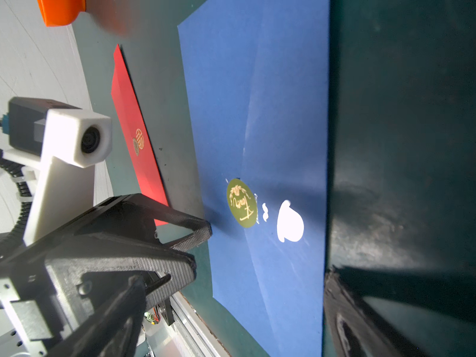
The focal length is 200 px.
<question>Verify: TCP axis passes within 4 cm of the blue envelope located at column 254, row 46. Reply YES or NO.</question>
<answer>NO</answer>
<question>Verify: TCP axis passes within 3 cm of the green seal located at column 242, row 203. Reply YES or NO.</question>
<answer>YES</answer>
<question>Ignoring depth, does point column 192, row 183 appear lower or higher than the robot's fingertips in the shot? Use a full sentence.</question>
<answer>In the shot, point column 192, row 183 appears higher than the robot's fingertips.</answer>
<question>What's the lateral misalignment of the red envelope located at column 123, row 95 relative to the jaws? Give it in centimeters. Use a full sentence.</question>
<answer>Measured sideways from the fingers, the position of the red envelope located at column 123, row 95 is 15 cm to the left.</answer>
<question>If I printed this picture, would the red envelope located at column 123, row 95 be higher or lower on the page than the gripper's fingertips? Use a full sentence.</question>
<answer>In the picture, the red envelope located at column 123, row 95 appears higher than the gripper's fingertips.</answer>
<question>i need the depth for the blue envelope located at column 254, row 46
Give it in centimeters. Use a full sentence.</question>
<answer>Measured from the camera, the blue envelope located at column 254, row 46 is 10 cm away.</answer>
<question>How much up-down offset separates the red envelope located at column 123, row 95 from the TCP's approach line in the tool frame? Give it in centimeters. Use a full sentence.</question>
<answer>Looking through the wrist camera, the vertical separation between the gripper's forward line and the red envelope located at column 123, row 95 is 6 cm up.</answer>
